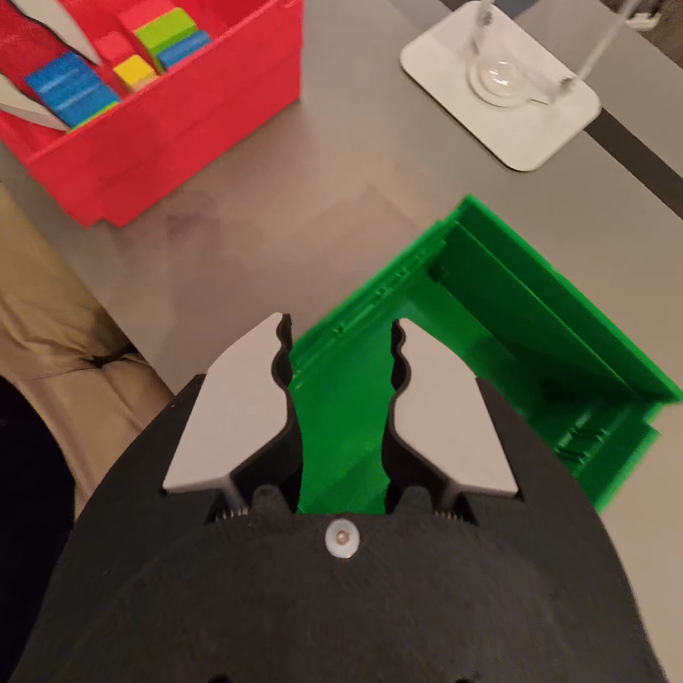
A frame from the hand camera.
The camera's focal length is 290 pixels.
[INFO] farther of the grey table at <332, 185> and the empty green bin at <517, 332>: the grey table
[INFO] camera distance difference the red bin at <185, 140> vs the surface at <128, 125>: 4.7 centimeters
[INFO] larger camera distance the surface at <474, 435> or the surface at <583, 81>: the surface at <583, 81>
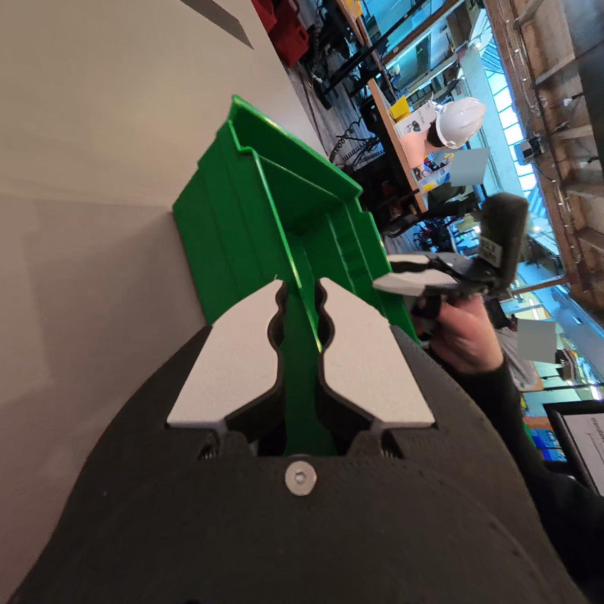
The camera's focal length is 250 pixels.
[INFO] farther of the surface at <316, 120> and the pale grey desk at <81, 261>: the surface at <316, 120>
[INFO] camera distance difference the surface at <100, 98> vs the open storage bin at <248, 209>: 3.8 centimeters
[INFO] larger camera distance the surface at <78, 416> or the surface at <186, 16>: the surface at <186, 16>
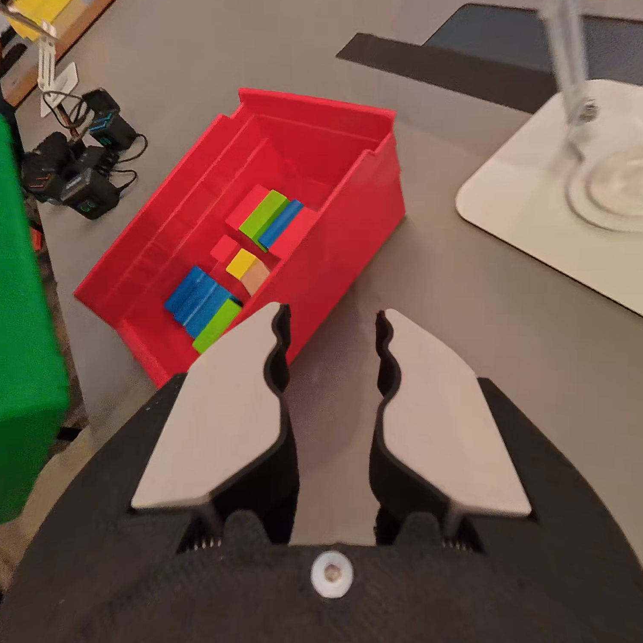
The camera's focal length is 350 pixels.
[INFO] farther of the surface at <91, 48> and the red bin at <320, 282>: the surface at <91, 48>
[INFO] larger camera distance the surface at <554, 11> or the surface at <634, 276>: the surface at <634, 276>
